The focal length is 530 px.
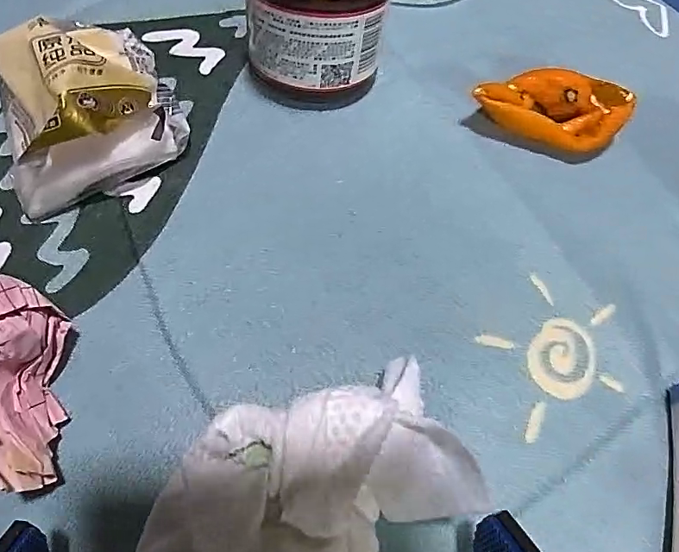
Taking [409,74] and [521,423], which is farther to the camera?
[409,74]

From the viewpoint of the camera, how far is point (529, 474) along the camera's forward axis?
0.413ft

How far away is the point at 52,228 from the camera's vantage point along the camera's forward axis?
143mm

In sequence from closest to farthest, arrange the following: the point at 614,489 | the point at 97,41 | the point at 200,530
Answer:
the point at 200,530 < the point at 614,489 < the point at 97,41

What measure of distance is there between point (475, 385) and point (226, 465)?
2.72 inches

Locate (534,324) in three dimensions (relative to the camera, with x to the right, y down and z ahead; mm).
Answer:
(56, 12, 144)

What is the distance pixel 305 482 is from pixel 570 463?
7.7 centimetres

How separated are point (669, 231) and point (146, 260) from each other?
176mm

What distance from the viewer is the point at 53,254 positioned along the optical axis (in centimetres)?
14.0

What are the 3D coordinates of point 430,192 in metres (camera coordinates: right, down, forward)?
(0.028, -0.026, 0.159)

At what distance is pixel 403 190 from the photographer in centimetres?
15.8

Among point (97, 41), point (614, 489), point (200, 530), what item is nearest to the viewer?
point (200, 530)

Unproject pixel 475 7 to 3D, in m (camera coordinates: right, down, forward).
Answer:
(0.062, -0.119, 0.206)

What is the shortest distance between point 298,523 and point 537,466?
0.225 feet

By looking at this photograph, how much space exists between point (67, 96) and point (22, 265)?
5.2 centimetres

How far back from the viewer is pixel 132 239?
143mm

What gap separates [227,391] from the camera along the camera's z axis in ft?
0.42

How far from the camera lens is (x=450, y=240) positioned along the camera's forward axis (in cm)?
15.2

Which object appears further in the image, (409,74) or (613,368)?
(409,74)

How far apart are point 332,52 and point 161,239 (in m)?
0.07

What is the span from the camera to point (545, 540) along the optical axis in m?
0.12

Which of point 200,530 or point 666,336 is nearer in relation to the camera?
point 200,530

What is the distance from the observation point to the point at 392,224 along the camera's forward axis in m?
0.15
